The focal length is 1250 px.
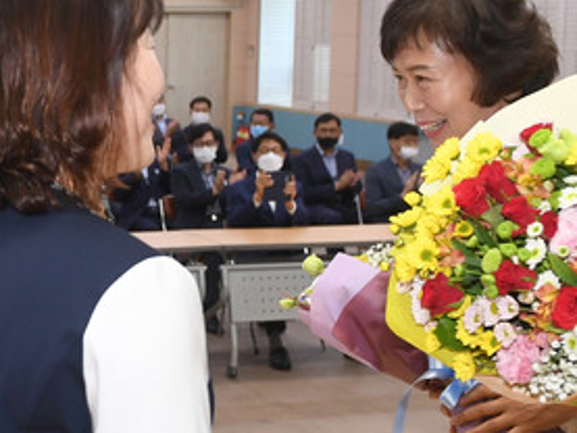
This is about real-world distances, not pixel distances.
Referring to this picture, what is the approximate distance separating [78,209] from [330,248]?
7.22 m

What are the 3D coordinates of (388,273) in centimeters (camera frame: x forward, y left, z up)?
(181, -14, -8)

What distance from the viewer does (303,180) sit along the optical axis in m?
9.39

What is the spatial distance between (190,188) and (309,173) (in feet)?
2.92

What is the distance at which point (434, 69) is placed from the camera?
2.32 metres

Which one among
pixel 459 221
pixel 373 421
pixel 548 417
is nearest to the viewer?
pixel 459 221

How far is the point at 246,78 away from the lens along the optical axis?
71.3 feet

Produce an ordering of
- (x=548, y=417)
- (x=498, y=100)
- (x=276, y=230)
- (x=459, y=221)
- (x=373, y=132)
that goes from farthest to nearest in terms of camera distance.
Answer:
1. (x=373, y=132)
2. (x=276, y=230)
3. (x=498, y=100)
4. (x=548, y=417)
5. (x=459, y=221)

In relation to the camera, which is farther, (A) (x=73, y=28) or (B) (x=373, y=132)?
(B) (x=373, y=132)

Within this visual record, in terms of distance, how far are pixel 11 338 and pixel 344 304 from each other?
0.67m

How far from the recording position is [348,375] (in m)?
7.73

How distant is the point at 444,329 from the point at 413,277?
73mm

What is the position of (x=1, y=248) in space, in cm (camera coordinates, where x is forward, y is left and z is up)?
(132, 29, -3)

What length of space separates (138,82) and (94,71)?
2.2 inches

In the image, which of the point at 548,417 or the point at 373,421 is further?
the point at 373,421

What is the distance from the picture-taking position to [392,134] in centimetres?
903

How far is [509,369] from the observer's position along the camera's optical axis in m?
1.37

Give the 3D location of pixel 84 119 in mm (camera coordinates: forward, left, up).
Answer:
(1322, 210, 101)

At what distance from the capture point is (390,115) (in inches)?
661

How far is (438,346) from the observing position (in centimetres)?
147

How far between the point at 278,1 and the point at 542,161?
775 inches

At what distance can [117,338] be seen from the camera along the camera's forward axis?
1209 mm

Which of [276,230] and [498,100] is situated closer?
[498,100]
